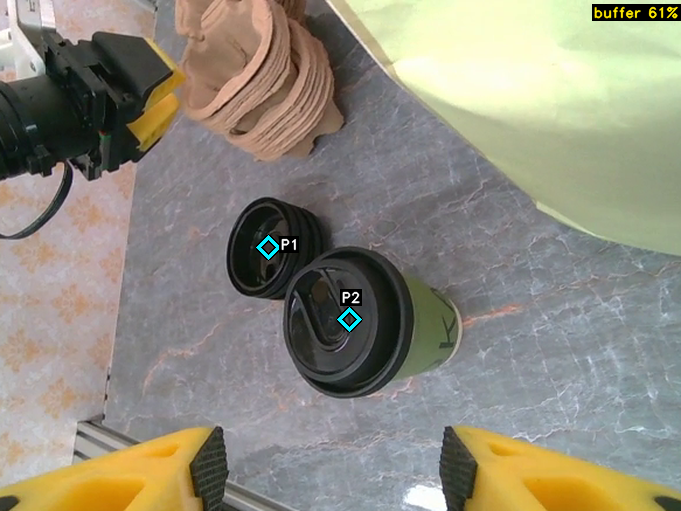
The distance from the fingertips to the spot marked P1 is 34 cm.
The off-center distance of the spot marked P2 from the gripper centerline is 1 cm to the right.
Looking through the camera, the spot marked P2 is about 26 cm away.
